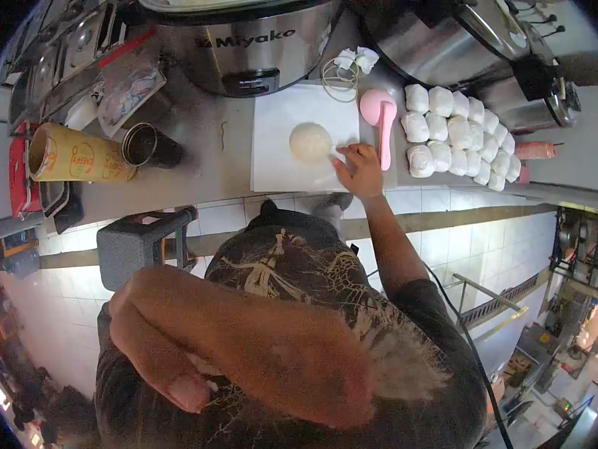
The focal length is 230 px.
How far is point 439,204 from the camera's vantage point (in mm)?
1445

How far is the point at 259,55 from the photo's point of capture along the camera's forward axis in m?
0.38

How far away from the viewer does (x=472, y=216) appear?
1.61 m

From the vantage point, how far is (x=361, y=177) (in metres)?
0.48

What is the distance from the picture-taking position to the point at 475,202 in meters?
1.48

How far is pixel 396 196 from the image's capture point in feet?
4.55

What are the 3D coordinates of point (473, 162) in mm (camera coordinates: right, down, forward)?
(553, -202, 556)

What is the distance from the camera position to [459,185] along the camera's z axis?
138.1 centimetres

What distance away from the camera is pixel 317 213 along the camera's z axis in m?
1.28

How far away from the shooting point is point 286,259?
0.35 metres

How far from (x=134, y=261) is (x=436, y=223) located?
1.91 m

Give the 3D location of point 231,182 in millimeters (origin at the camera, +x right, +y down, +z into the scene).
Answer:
(-163, -102, 530)

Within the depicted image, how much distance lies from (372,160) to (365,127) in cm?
11.1

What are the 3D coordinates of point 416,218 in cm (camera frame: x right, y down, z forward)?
(85.0, -4.7, 151.2)

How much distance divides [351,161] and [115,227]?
3.003ft
